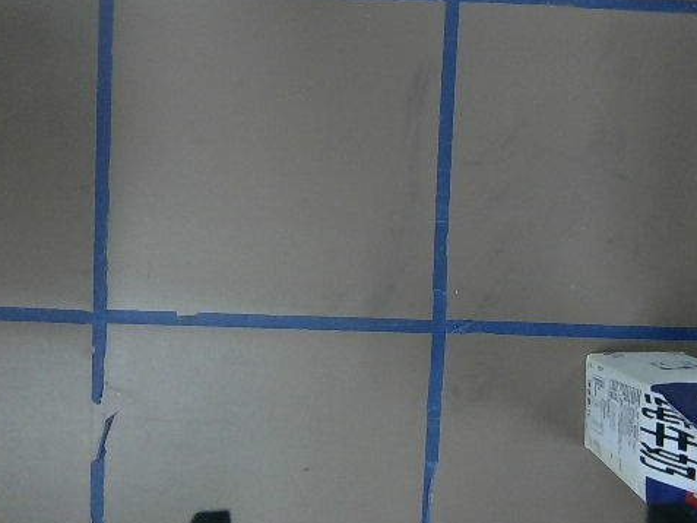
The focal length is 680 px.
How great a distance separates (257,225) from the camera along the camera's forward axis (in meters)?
0.495

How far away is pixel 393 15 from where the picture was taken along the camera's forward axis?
1.597 feet

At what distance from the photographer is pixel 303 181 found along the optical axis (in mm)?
493

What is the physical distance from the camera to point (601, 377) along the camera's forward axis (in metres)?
0.464

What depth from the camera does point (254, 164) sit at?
1.617 ft

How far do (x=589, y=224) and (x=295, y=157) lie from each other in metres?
0.220

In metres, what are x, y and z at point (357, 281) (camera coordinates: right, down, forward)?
(0.006, 0.014, 0.495)

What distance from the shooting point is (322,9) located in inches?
19.18

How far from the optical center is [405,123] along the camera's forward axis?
19.29 inches

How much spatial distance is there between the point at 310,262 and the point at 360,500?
0.181 m

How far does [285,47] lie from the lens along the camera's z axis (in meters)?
0.489

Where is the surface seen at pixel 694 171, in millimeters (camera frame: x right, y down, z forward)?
(255, -66, 489)

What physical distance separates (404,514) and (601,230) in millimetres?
257

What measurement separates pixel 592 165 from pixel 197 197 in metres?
0.287

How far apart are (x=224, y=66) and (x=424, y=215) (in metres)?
0.177

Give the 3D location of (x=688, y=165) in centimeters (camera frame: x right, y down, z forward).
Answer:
(25.0, -7.0, 48.8)

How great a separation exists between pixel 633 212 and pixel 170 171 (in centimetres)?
33.7

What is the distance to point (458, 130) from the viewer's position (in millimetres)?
490
